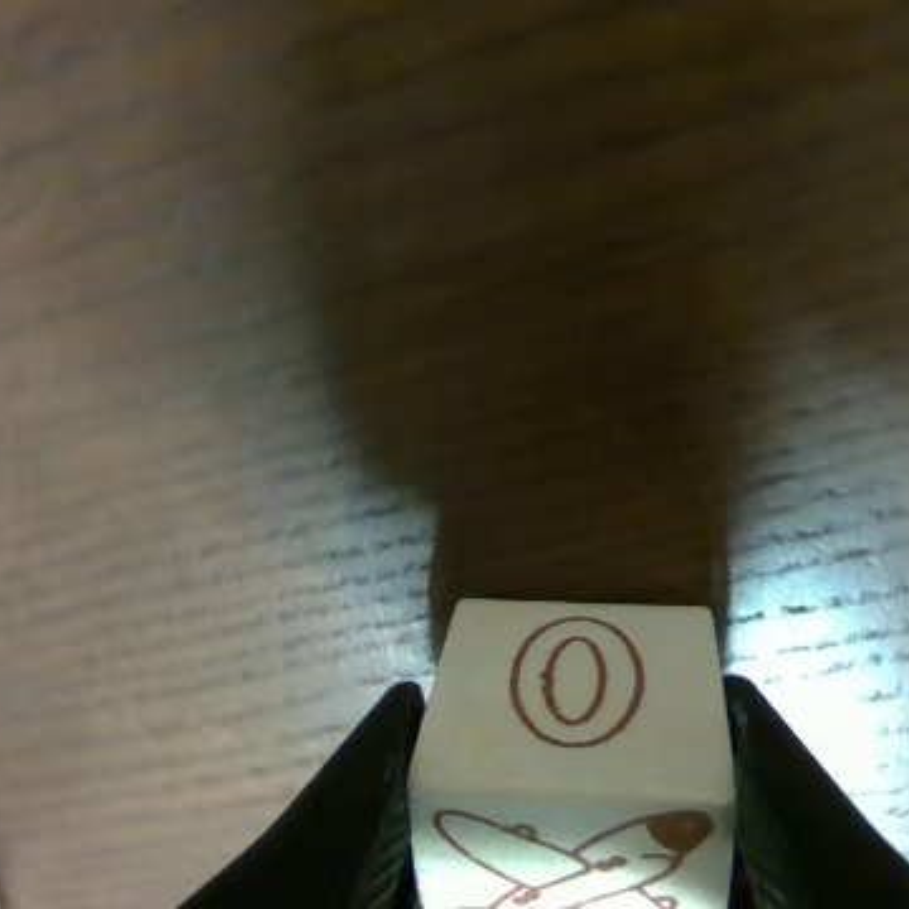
[request] Give the horizontal offset in the image from the fingertips to the block at pixel (574, 758). (in meters) Answer in JSON. Positive means left.
[reply] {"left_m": -0.002}
